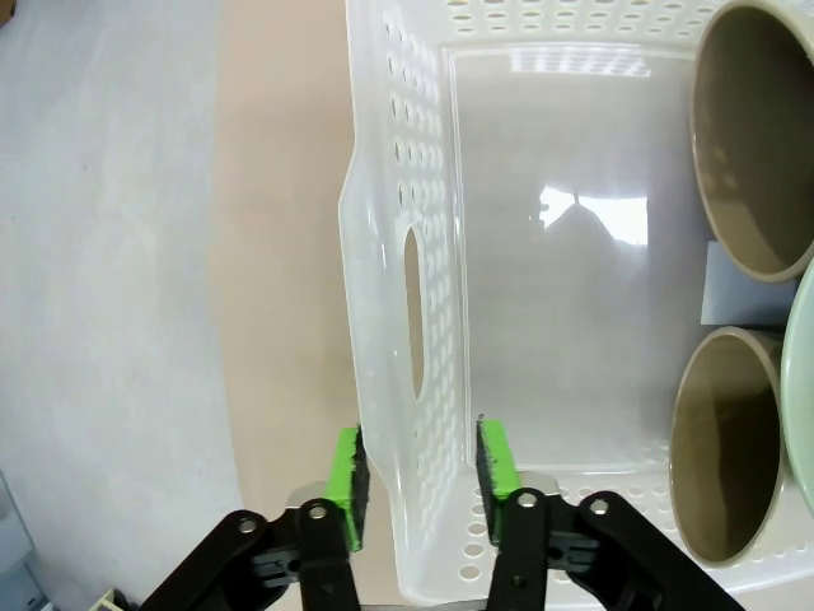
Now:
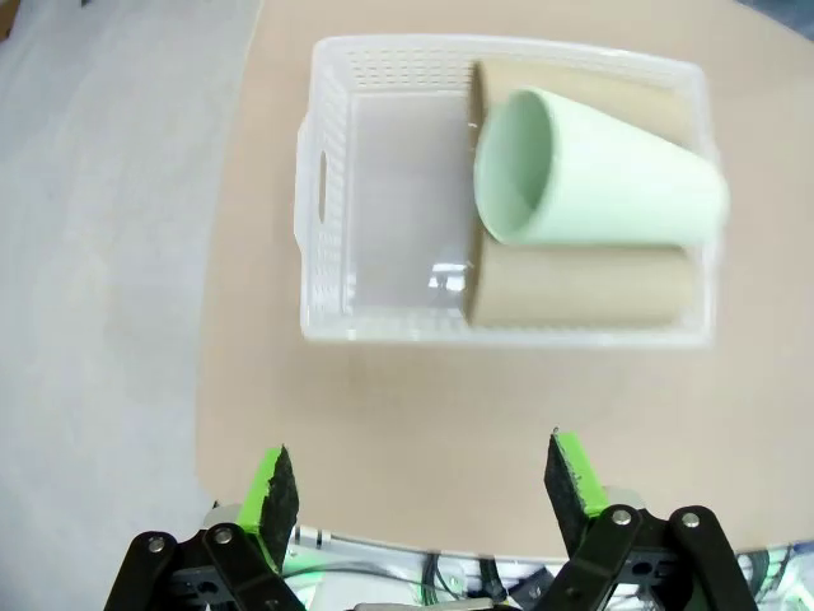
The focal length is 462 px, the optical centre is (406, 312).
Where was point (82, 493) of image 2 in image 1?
[159, 465]
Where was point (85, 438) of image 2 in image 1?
[156, 412]
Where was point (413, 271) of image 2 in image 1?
[581, 402]
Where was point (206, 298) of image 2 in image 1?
[234, 422]
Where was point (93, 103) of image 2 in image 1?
[113, 60]
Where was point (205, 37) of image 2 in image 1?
out of view
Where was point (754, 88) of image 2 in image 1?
out of view
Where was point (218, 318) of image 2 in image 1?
[258, 450]
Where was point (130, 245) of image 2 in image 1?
[176, 208]
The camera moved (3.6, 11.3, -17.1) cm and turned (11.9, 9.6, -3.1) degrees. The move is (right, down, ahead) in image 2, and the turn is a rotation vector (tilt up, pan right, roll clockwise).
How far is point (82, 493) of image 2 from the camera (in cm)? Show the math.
Same point in image 1: (159, 465)
Lens distortion: too large to triangulate
Depth ≈ 136.2 cm
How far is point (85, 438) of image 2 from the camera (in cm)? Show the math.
Same point in image 1: (156, 412)
Lens distortion: too large to triangulate
Depth ≈ 133.7 cm
